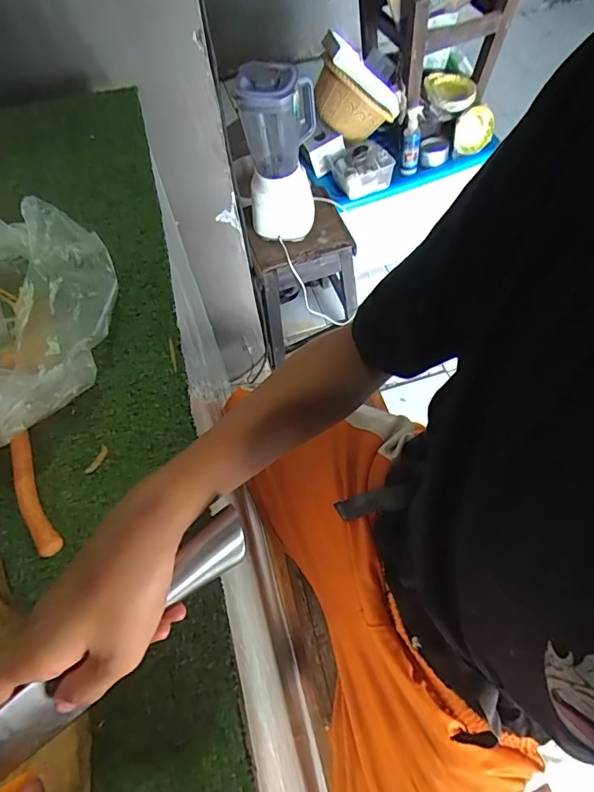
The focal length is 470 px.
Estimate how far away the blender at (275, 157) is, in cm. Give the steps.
Edge pixels: (273, 62), (289, 242)
Real size: about 42.7 cm
Apparent size = sqrt((289 - 273)^2 + (242 - 62)^2) = 181 px
Depth = focal length * real size / apparent size = 470 * 42.7 / 181 = 110.9 cm
